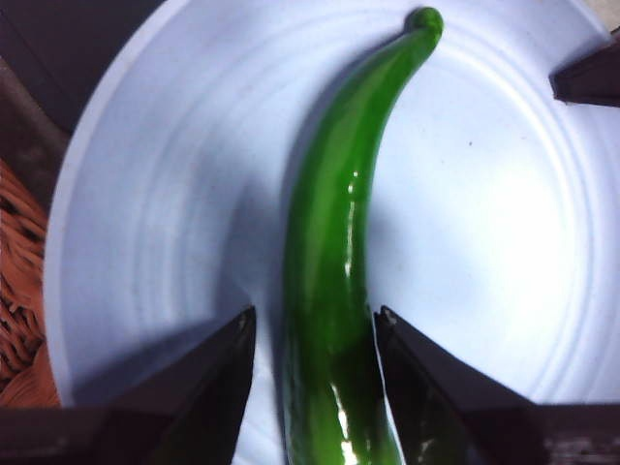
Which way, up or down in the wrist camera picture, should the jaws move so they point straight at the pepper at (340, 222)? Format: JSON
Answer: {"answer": "up"}
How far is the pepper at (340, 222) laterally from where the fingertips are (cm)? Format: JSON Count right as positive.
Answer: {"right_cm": 0.7}
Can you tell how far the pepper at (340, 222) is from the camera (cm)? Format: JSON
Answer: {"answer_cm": 12.2}
